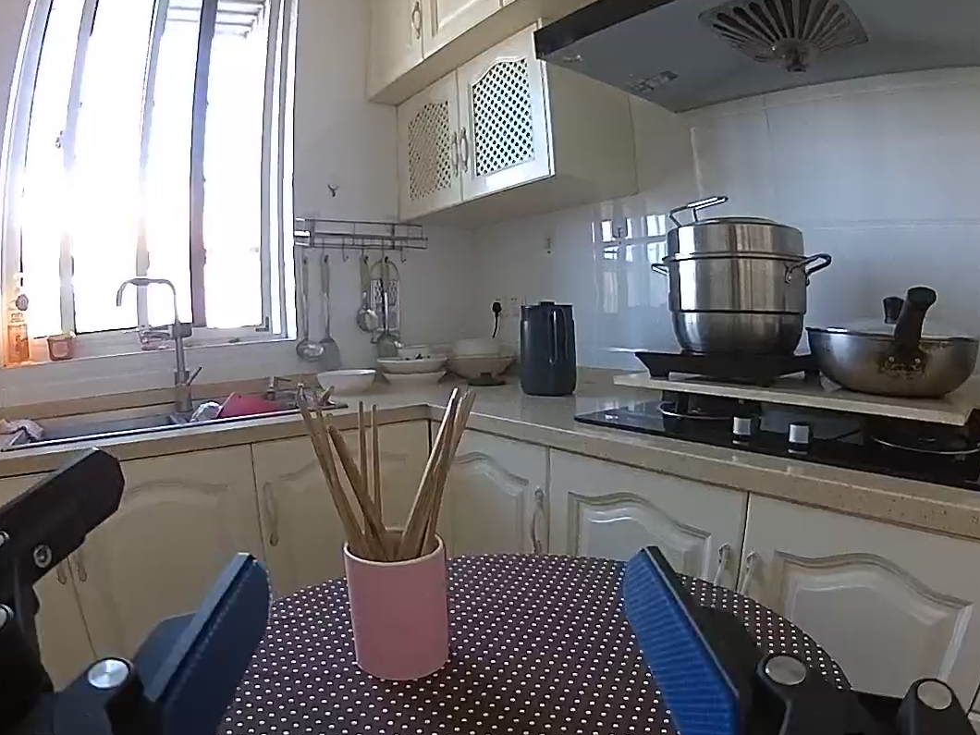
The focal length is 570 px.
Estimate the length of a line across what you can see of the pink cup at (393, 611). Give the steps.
Real size: about 7.6 cm
Edge pixels: (352, 615), (447, 607)
Apparent size = sqrt((447 - 352)^2 + (615 - 607)^2) = 95 px
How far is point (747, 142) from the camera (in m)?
1.111
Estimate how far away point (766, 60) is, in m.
0.868
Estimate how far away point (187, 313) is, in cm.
160.4
